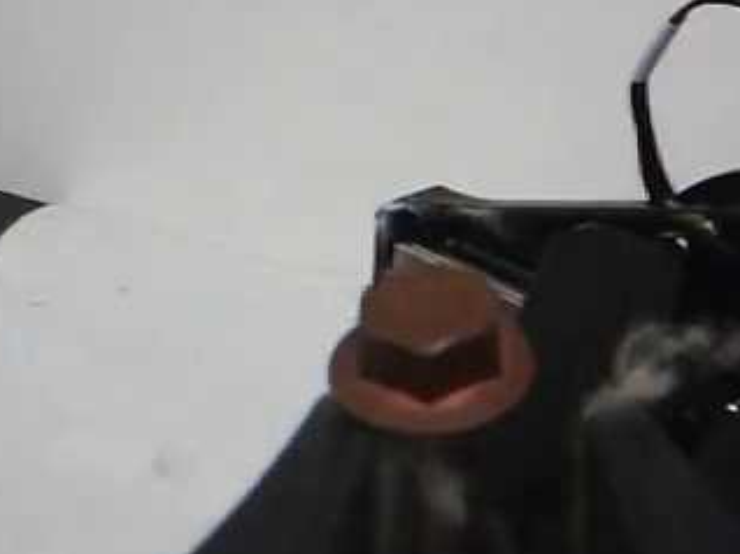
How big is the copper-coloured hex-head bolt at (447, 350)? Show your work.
Real span ≈ 1.9 cm
Edges: (336, 350), (529, 350)
Span in the image = 529 - 336 = 193 px
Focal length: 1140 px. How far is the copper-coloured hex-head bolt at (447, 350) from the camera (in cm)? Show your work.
Distance from the camera = focal length * real span / span in the image = 1140 * 1.9 / 193 = 11.2 cm
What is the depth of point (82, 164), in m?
0.754
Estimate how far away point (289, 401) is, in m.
0.636
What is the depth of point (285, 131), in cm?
69.5
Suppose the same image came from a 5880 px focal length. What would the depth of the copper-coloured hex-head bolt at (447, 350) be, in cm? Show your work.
Distance from the camera = focal length * real span / span in the image = 5880 * 1.9 / 193 = 57.9 cm
